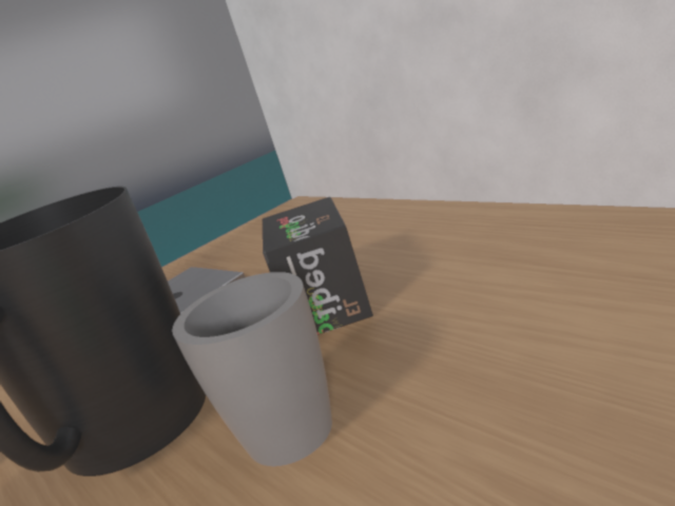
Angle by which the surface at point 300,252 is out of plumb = 0 deg
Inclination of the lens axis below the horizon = 21 deg
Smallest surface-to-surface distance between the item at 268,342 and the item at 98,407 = 2.6 cm
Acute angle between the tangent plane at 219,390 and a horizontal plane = 85 deg
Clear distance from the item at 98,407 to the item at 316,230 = 4.9 cm
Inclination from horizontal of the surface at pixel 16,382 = 88 deg
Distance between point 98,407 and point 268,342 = 9.1 cm
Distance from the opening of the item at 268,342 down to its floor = 6.1 cm
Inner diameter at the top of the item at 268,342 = 4.3 cm
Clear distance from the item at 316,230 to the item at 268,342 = 4.7 cm
